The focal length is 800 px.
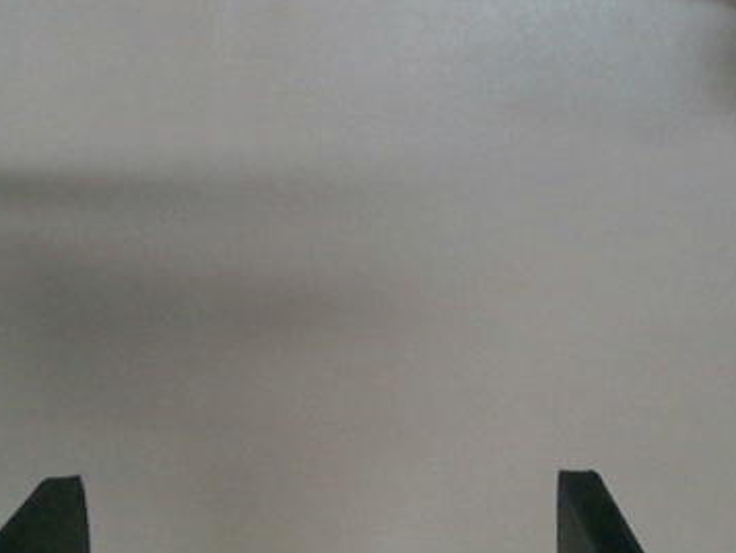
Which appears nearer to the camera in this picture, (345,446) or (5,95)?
(5,95)

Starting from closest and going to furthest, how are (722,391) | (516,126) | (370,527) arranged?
(516,126)
(722,391)
(370,527)

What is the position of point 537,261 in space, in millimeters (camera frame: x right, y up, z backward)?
(126, 12, -598)

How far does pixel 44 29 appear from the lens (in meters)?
0.57

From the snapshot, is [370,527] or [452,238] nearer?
[452,238]

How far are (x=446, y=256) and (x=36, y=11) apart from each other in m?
0.35

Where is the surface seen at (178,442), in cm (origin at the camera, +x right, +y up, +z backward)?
(-15.0, -13.0, -64.9)

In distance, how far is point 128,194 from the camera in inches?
23.58

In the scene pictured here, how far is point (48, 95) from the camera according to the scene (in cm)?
58.2

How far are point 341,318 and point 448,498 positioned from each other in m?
0.17

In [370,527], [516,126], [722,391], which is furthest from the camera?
[370,527]

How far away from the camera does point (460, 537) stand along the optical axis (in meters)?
0.66

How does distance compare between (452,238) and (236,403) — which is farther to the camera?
(236,403)

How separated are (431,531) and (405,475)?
5.2 centimetres

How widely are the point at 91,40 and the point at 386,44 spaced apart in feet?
0.71

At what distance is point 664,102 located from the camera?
563 mm

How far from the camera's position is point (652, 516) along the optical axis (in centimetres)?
64.6

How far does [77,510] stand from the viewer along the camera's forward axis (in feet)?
0.50

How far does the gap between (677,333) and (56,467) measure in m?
0.50

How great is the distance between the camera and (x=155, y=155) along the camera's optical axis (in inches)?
23.23

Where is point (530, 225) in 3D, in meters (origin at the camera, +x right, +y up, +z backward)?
(0.121, 0.038, -0.591)

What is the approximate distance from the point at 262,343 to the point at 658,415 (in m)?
0.31

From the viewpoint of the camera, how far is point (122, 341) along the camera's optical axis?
0.63 meters
